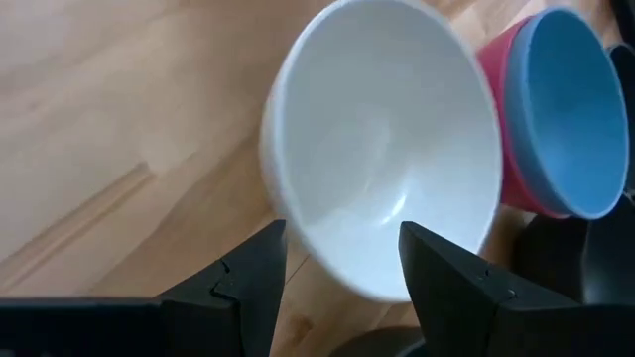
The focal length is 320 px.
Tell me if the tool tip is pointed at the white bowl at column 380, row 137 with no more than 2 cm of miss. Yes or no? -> no
